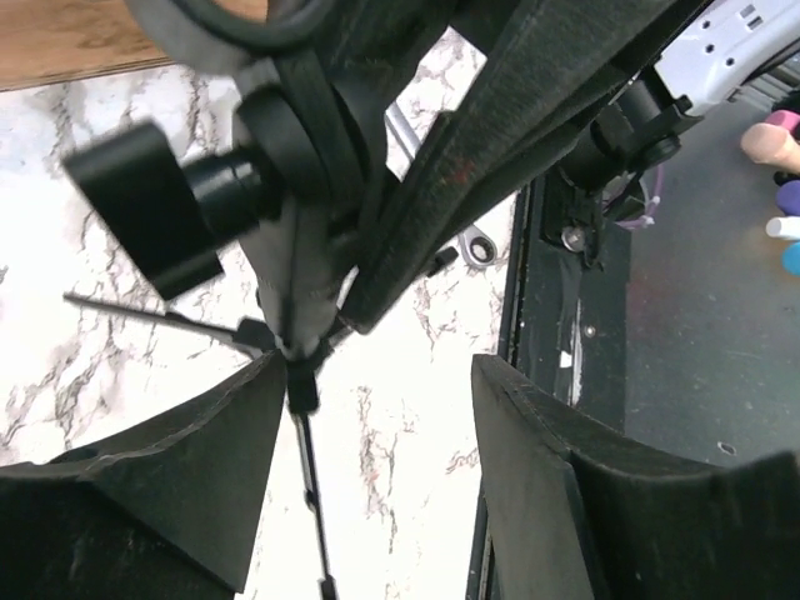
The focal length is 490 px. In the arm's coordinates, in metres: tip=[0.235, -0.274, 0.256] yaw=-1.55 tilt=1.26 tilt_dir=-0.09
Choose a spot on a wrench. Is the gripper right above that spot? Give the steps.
Wrench: pixel (479, 250)
Going straight down, the gripper lands at: (289, 442)
Gap right in the image ≈ 0.164 m
Gap up in the image ≈ 0.182 m
Image right, in the arm's axes = (cos(yaw), sin(yaw)) = (cos(-1.55), sin(-1.55)) = (0.021, -1.000)
Image up, in the arm's axes = (-sin(yaw), cos(yaw)) = (1.000, 0.021)
Move = gap right * image right + gap up * image up = 0.164 * (0.021, -1.000) + 0.182 * (1.000, 0.021) = (0.185, -0.160) m
Goal = tip + move = (0.235, -0.274) + (0.185, -0.160) = (0.420, -0.434) m
Distance to move = sqrt(0.185^2 + (-0.160)^2) = 0.245 m
Lined up (within 0.02 m)? 0.245 >= 0.02, so no
